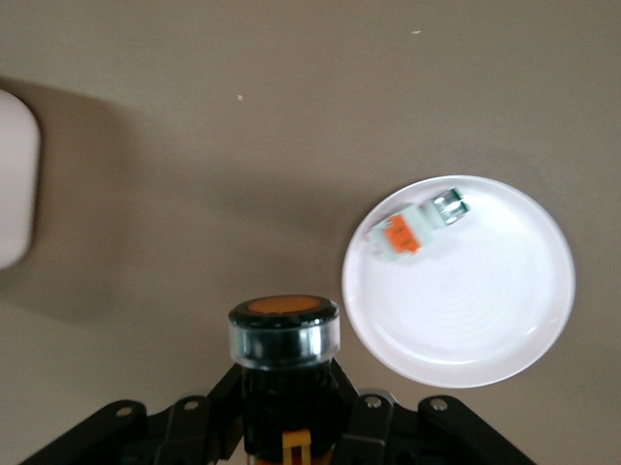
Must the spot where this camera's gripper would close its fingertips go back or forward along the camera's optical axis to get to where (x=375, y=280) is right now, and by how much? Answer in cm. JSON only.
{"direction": "forward", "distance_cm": 18.3}

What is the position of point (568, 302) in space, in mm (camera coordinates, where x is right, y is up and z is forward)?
(209, -56, 304)

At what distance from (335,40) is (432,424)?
321mm

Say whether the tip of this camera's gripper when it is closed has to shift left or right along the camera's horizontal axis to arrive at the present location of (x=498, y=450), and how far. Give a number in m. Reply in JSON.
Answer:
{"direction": "right", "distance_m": 0.056}

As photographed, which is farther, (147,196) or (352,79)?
(147,196)

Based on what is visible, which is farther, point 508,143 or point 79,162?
point 79,162

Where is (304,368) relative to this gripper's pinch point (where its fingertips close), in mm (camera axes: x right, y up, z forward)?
(8, 21, -56)

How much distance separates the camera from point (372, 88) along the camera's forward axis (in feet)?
1.08

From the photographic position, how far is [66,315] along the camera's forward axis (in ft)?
1.42

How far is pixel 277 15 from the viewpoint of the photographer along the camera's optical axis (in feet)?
1.11

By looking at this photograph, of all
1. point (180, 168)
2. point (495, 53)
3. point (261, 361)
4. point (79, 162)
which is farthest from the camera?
point (79, 162)

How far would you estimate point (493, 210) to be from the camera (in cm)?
31.7

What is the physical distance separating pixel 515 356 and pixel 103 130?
456 mm

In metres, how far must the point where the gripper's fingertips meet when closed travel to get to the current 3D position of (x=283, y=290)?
0.21

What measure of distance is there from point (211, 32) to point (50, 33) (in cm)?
18.4

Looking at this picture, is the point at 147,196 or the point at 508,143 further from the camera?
the point at 147,196

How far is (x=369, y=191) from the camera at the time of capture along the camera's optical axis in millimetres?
341

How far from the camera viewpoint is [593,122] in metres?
0.30

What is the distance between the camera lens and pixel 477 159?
31.8cm

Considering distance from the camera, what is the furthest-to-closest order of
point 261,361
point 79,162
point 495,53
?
point 79,162
point 495,53
point 261,361

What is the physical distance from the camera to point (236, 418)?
12.2cm

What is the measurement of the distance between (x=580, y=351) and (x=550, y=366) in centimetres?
2.7

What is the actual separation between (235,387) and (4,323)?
480 mm

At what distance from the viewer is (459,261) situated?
1.082 ft

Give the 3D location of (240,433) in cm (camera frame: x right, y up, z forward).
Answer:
(-2.5, -6.8, 12.6)

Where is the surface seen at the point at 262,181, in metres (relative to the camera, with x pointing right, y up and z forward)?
(-0.048, 0.050, 0.362)

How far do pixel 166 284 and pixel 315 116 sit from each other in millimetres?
232
